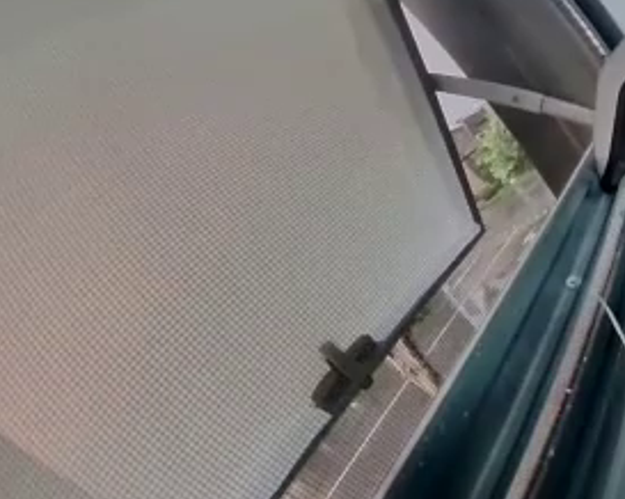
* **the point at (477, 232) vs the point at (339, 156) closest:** The point at (339, 156)
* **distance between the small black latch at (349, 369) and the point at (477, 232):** 377 millimetres
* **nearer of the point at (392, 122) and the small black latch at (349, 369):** The small black latch at (349, 369)
